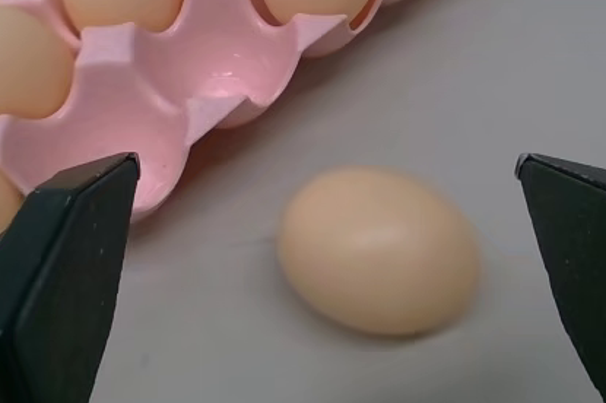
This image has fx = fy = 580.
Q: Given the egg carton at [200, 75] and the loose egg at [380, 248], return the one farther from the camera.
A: egg carton
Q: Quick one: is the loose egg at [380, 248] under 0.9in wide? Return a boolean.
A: False
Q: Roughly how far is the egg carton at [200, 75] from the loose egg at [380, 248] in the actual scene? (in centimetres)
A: 9
